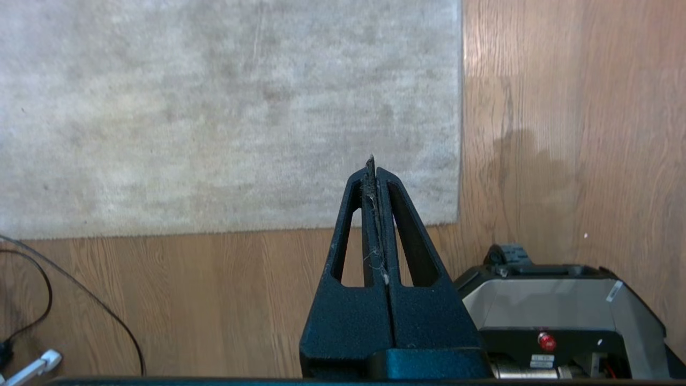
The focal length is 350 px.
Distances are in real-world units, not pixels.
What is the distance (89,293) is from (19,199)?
304 mm

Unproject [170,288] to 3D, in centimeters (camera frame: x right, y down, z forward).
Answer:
(-46.4, 23.8, 93.4)

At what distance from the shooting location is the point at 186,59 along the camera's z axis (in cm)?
82.5

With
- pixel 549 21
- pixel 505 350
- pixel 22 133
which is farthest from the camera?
pixel 22 133

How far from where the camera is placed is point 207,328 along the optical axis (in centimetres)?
94.3

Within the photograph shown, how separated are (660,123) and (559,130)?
222 millimetres

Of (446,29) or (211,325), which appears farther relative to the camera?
(211,325)

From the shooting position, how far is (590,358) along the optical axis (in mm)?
670

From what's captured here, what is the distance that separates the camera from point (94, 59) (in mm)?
835

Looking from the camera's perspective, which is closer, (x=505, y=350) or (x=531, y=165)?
(x=505, y=350)

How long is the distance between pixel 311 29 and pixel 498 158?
529 mm

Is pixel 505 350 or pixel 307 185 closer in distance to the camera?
pixel 505 350

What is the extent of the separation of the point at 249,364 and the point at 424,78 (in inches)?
34.10

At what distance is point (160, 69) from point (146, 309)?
63.2cm

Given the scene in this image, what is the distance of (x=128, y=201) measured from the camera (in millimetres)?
896

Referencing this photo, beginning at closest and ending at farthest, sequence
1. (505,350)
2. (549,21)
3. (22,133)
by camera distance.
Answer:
1. (505,350)
2. (549,21)
3. (22,133)

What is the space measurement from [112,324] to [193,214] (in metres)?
0.414

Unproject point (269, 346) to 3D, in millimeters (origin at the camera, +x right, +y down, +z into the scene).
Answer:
(-199, 394, 935)

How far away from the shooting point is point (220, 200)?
2.873 feet

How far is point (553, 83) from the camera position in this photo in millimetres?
790

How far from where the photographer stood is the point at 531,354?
643 mm

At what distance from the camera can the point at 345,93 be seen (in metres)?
0.813

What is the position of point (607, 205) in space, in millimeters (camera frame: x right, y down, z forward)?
(631, 13, 827)
